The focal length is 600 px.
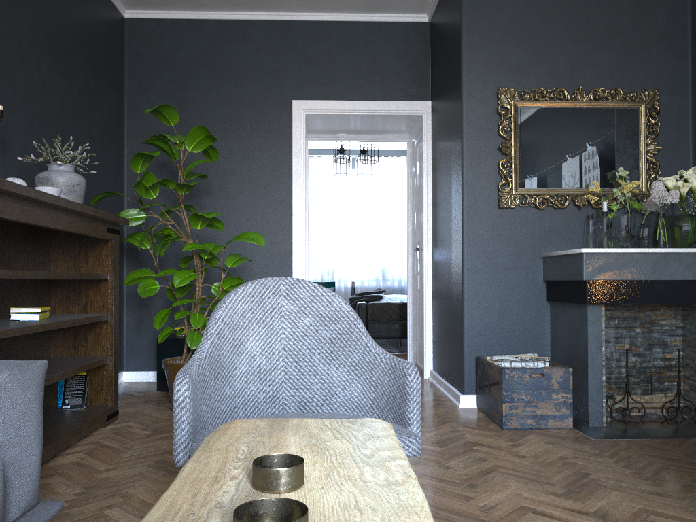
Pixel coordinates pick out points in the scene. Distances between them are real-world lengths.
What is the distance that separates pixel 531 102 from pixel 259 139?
218 centimetres

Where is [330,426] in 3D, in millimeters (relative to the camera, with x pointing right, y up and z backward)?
(-30, -267, -1034)

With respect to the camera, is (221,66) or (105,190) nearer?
(105,190)

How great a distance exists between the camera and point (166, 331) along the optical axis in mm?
3748

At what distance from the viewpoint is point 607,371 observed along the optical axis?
3804 millimetres

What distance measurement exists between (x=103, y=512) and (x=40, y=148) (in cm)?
225

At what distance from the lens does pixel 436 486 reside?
2.33 metres

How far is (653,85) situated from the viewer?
153 inches

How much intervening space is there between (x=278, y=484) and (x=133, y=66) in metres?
4.90

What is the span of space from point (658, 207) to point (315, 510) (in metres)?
3.74

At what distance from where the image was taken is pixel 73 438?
2.88 metres

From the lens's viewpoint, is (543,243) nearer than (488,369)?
No

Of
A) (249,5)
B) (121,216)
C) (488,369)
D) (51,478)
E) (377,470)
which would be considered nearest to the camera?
(377,470)

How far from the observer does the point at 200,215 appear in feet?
12.3

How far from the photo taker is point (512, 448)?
9.42ft

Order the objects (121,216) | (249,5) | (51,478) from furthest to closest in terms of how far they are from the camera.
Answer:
(249,5), (121,216), (51,478)

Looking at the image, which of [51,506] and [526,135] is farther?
[526,135]

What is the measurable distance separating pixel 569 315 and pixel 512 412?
2.35 feet

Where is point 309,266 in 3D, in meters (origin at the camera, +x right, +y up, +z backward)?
(-0.60, 0.07, -9.43)

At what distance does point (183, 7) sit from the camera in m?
4.84

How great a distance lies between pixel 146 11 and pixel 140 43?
0.26 meters

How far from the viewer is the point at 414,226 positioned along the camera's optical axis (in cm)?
587

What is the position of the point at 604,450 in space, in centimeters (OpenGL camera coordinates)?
(120, -84, -282)
